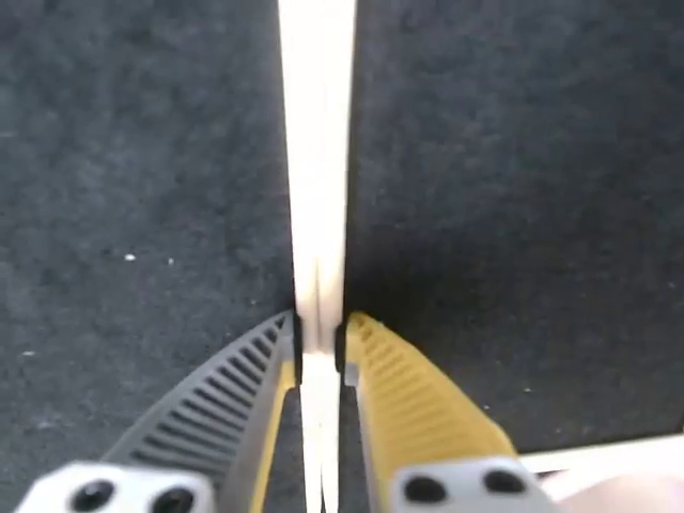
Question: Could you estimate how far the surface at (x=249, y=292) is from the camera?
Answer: about 0.131 m

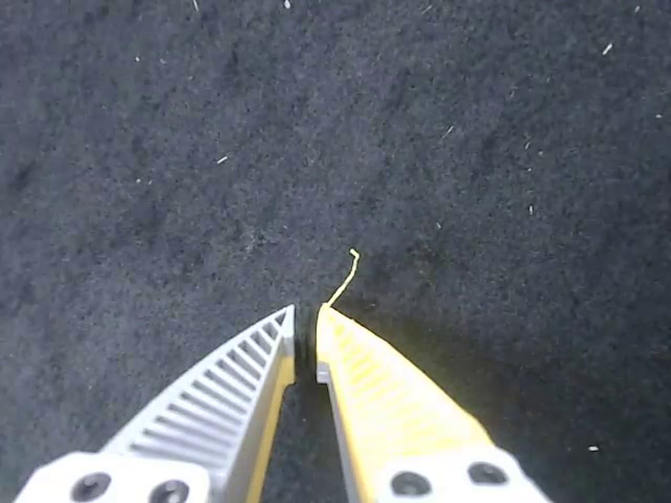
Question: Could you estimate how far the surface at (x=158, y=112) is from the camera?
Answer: about 0.152 m

